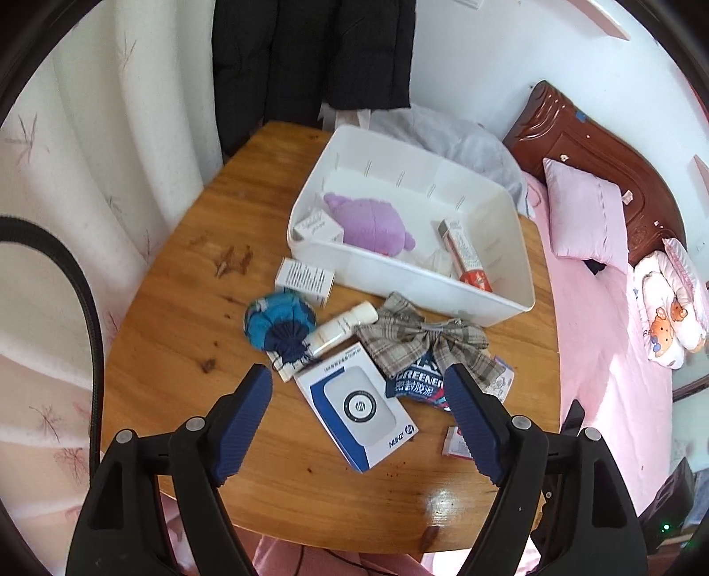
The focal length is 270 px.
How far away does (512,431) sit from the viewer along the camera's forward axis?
2.40 inches

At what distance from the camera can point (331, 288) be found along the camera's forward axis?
27.4 cm

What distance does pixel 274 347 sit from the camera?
0.769 ft

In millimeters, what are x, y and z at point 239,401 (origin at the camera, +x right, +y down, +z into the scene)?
(-40, 37, 84)

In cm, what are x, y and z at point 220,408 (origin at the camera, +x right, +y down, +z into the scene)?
(-4.6, 3.8, 7.9)

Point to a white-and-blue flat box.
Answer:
(359,406)

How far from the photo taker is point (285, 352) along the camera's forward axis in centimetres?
23.6

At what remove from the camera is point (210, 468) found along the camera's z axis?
5.8 cm

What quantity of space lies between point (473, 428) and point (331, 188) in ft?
1.171

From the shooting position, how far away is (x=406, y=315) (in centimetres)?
28.1

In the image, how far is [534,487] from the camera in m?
0.041

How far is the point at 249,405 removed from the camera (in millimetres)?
87

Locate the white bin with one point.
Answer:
(509, 305)

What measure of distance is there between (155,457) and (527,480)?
100 mm

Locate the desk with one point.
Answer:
[177,283]
